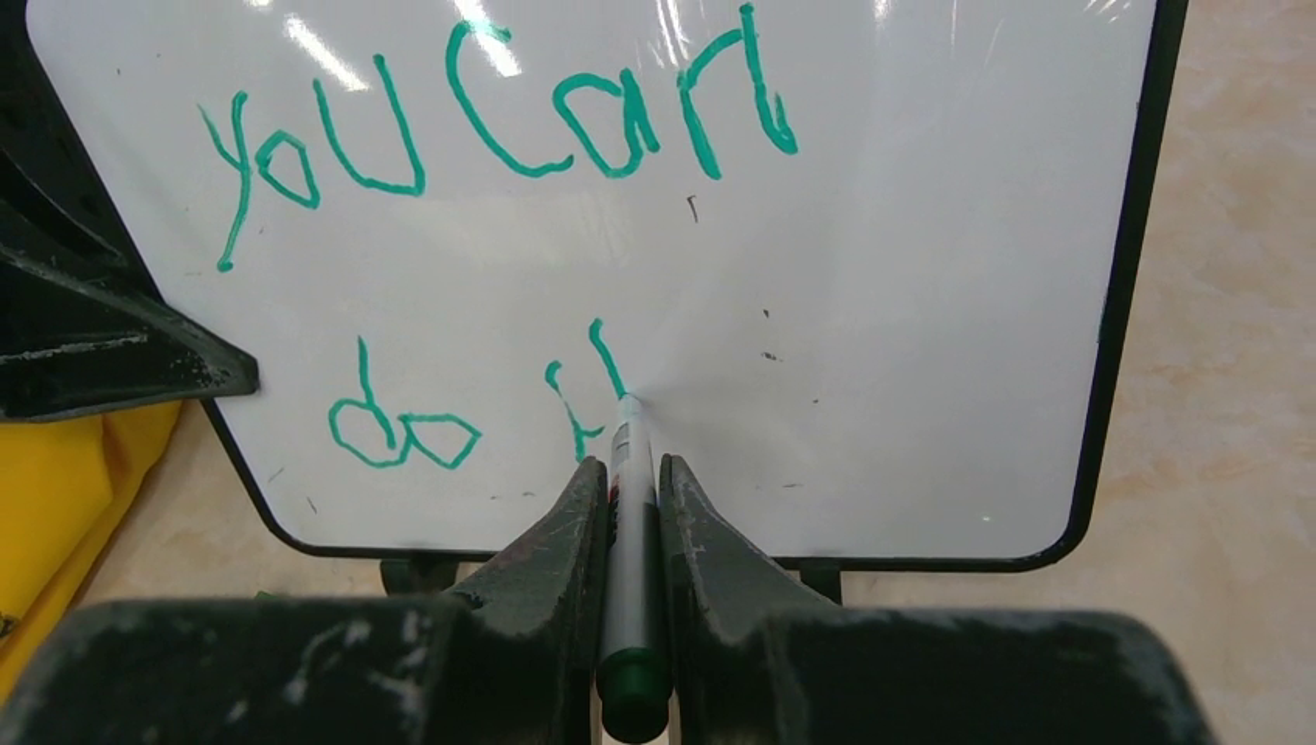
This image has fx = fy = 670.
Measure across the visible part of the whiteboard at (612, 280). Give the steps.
Physical size: about 29.4 cm
Endpoints: (155, 280), (1108, 280)
Size in pixels = 1108 - 155 = 953 px
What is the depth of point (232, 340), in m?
0.234
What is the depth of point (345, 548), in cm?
27.3
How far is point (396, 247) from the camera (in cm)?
20.6
